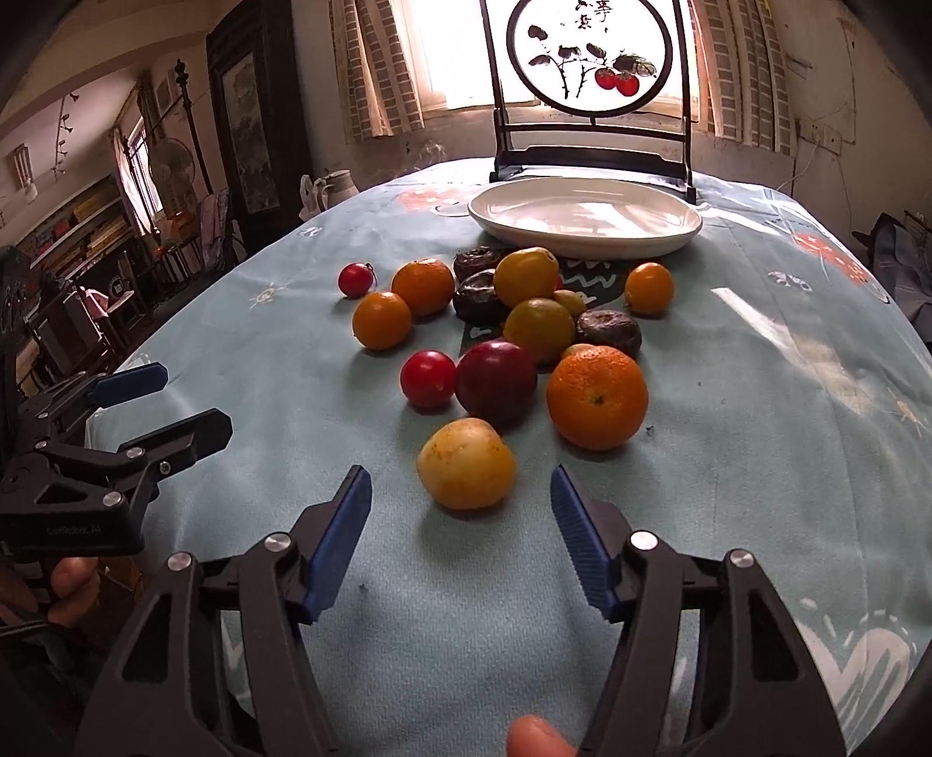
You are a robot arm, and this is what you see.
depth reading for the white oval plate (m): 0.364
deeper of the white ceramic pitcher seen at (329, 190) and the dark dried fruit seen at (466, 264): white ceramic pitcher
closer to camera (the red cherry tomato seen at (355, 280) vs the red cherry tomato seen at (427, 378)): red cherry tomato seen at (427, 378)
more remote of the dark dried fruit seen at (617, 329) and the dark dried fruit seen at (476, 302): dark dried fruit seen at (476, 302)
